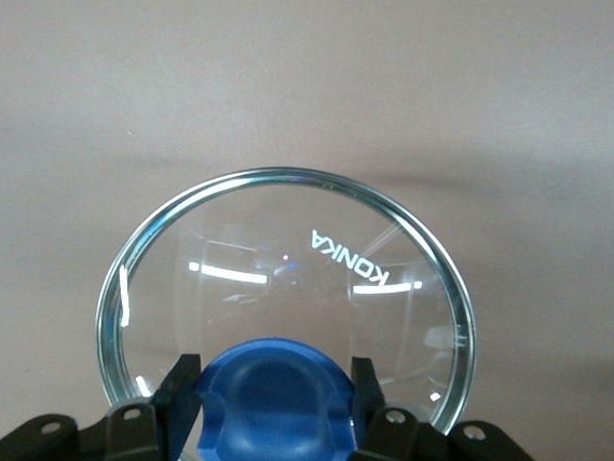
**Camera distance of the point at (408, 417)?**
Roughly 11.4 cm.

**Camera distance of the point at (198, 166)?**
Roughly 34.4 cm.

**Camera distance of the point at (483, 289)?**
Roughly 35.2 cm.

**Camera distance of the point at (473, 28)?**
Roughly 31.1 cm.

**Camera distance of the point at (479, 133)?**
Roughly 32.6 cm.

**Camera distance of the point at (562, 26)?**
Roughly 30.7 cm.

